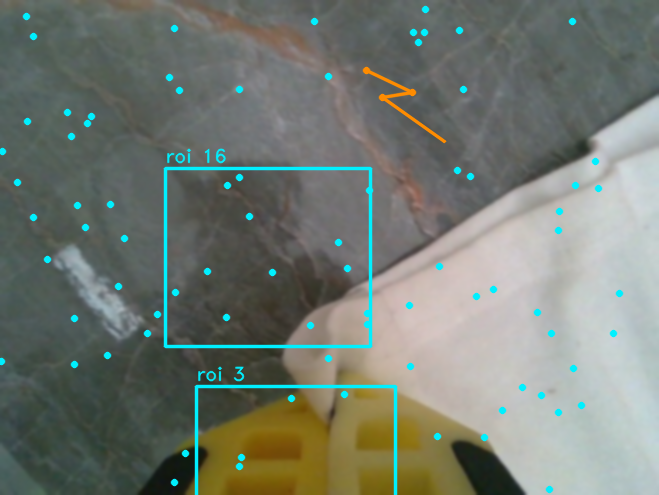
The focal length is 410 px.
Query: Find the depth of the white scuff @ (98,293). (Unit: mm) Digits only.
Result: 100
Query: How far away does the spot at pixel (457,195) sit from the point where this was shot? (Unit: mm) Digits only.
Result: 114
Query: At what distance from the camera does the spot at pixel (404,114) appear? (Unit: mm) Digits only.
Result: 109
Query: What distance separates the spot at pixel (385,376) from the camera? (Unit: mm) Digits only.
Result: 109
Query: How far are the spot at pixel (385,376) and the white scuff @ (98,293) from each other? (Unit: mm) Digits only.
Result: 77
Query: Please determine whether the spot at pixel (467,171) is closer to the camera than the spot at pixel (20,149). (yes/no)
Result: No
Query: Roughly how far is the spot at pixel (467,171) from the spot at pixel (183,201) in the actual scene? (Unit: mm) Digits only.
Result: 78
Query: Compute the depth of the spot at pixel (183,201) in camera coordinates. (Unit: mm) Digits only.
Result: 102
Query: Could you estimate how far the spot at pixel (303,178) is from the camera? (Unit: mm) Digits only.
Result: 106
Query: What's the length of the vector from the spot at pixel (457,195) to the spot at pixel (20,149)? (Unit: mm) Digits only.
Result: 111
